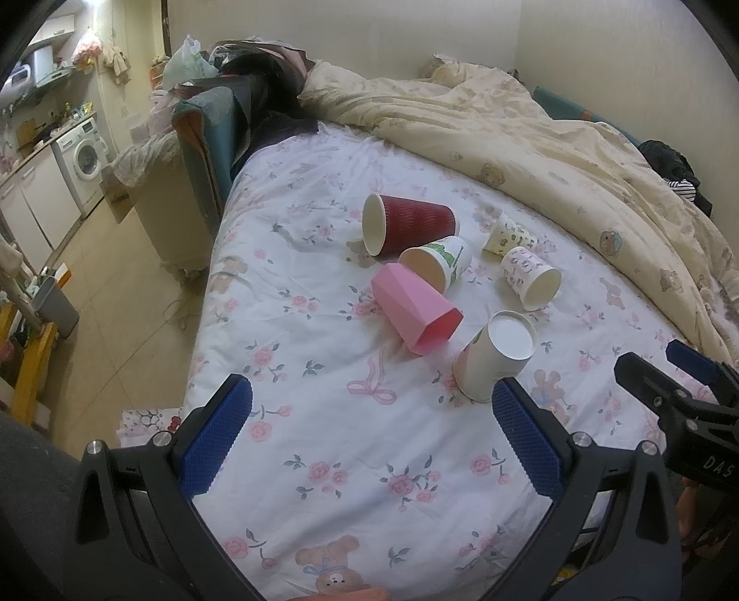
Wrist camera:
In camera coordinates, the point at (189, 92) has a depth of 50.1 centimeters.
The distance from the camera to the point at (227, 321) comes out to 29.2 centimeters.
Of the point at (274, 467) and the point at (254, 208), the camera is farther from the point at (254, 208).
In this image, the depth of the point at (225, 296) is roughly 31.6 centimeters.
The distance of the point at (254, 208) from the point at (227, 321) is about 22.9 centimeters.
